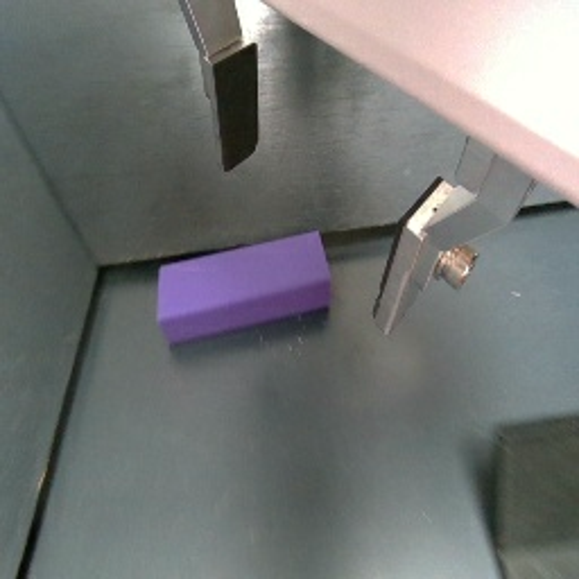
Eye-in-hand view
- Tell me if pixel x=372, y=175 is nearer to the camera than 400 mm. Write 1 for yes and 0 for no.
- 1
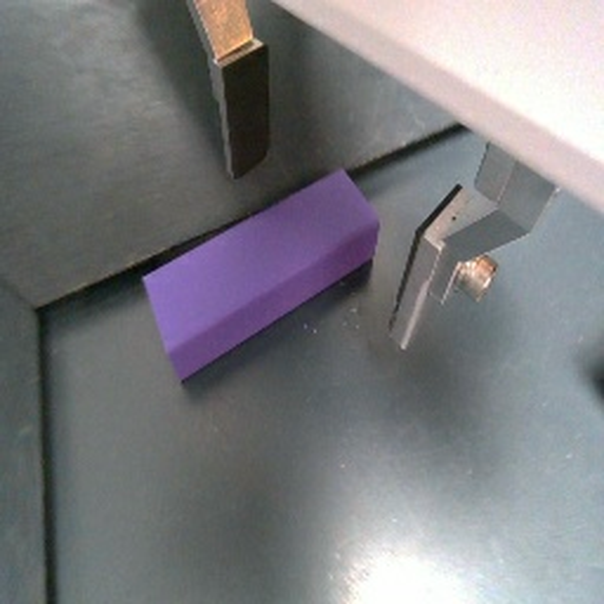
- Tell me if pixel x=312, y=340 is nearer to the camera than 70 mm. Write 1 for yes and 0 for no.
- 0
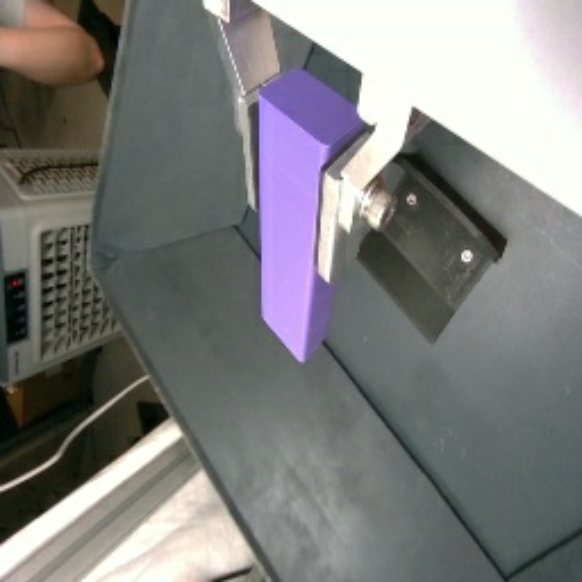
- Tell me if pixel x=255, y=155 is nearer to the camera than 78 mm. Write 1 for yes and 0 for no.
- 0
